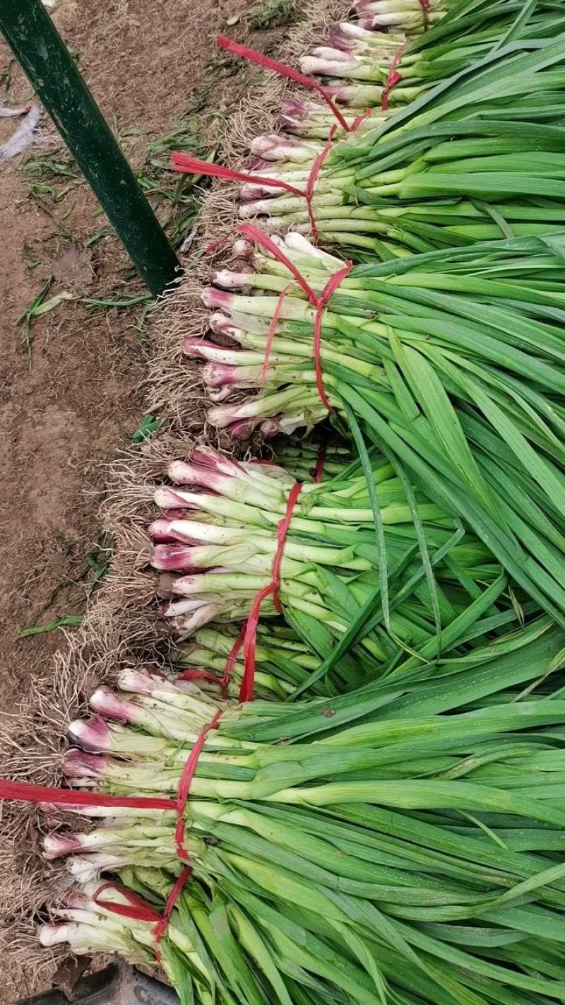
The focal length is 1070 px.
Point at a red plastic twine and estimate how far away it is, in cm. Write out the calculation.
Position in the image: (261, 596)
Edges: (239, 699), (297, 483)
Size in pixels = √((297 - 239)² + (699 - 483)²) = 224 px
Actual size ≈ 17.0 cm
Depth = focal length · actual size / size in pixels = 1070 · 17.0 / 224 = 81.2 cm
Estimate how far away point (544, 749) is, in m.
0.68
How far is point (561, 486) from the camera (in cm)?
71.1
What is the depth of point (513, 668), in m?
0.72
